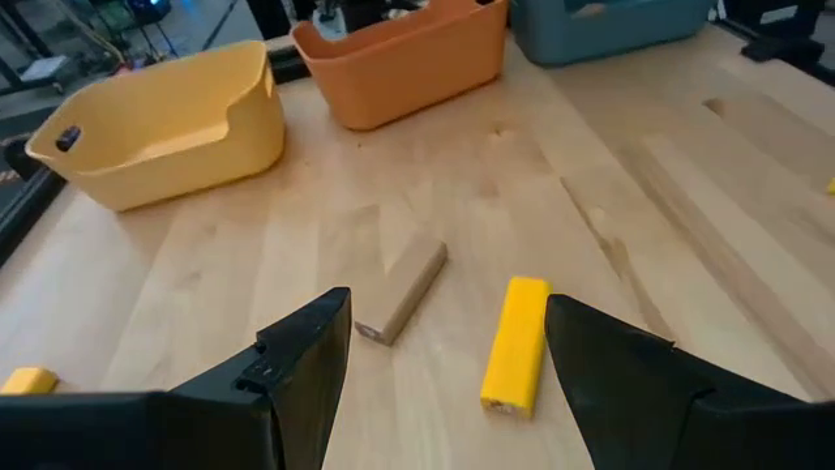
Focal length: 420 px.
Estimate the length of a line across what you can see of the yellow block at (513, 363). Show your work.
Real size ≈ 7.5 cm
Edges: (505, 412), (527, 278)
Apparent size = sqrt((527 - 505)^2 + (412 - 278)^2) = 136 px
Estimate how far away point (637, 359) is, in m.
0.071
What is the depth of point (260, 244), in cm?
33.4
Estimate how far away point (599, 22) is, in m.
0.404
